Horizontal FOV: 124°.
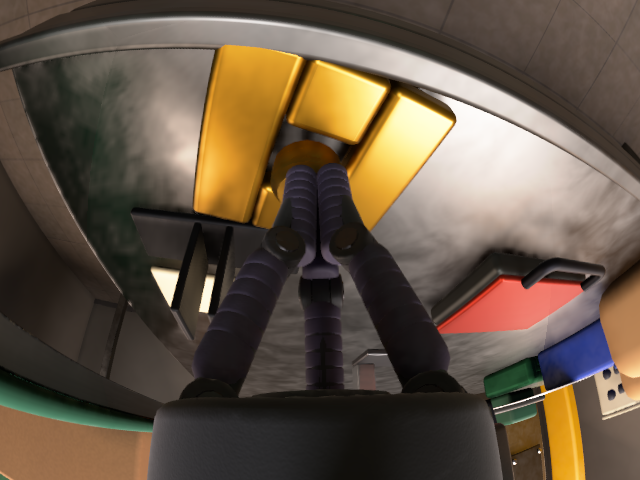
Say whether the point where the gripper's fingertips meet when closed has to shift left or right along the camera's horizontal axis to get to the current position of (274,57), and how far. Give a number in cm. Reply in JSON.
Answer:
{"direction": "left", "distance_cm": 1.8}

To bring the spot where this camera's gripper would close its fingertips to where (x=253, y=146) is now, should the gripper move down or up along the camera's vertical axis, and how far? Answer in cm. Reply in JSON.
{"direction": "up", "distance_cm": 2.8}

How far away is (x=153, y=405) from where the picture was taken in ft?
1.774

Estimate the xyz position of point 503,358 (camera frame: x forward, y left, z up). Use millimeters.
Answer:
(667, -507, -328)

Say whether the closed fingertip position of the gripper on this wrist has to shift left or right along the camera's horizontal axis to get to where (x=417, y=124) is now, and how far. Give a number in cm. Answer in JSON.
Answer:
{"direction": "right", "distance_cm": 4.8}

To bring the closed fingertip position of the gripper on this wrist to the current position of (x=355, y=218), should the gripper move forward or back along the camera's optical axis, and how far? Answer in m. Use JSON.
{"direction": "back", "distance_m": 0.028}

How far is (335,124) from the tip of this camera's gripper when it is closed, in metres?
0.036

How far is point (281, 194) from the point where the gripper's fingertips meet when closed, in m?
0.022

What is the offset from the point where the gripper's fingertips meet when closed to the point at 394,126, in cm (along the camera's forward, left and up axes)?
(0.4, -3.7, 3.5)

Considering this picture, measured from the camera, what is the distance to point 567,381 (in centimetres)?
54.5

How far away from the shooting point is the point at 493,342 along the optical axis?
51.1cm

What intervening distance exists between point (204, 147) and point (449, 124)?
4.90 inches

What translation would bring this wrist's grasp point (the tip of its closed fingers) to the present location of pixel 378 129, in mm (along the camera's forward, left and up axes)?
(6, -29, 34)

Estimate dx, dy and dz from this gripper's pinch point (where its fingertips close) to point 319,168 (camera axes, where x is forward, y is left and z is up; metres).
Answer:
(0.003, -0.001, 0.013)

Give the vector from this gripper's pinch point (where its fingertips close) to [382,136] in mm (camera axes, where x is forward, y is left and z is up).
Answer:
(9, -32, 31)

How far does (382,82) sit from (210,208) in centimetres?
12.4

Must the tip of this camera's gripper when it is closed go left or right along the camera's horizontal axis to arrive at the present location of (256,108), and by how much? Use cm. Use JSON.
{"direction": "left", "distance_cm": 2.8}

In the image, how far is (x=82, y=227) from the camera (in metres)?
0.215

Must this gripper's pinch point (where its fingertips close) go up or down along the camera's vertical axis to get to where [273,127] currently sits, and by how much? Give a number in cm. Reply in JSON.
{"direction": "up", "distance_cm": 3.4}

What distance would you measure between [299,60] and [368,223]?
0.366 ft
